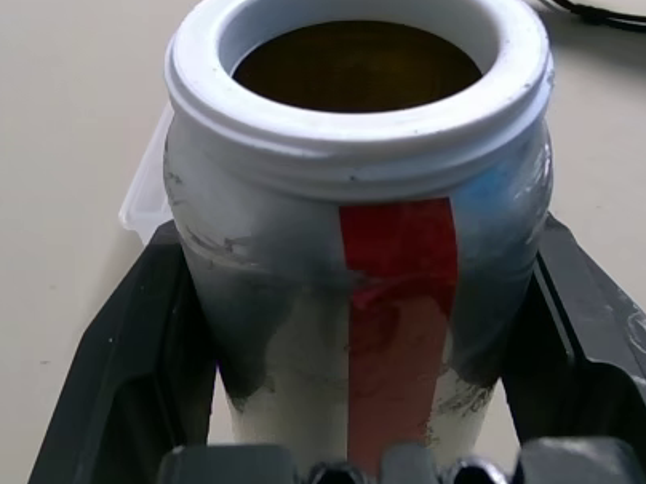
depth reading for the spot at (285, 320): 7.6 cm.
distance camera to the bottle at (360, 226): 6.6 cm.
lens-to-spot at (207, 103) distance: 6.6 cm.
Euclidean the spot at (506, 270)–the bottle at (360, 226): 2.2 cm.
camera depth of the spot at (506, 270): 7.7 cm.
